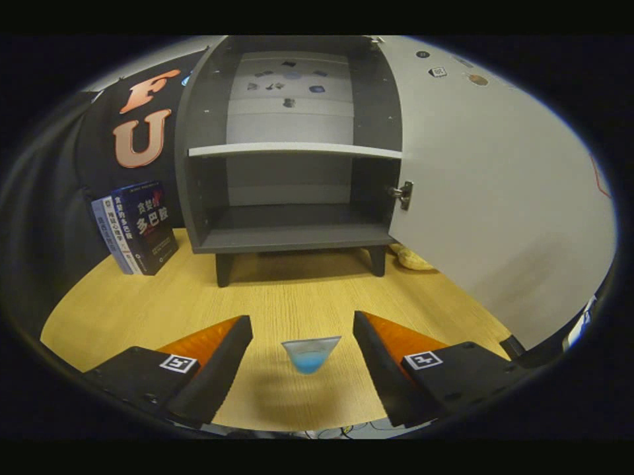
Relative to pixel [445, 364], pixel [237, 147] is further back by 276 millimetres.
From where the picture was taken, pixel [223, 142] is about 490 millimetres away.
The distance between the camera and pixel [349, 120] comes out to 557 millimetres.
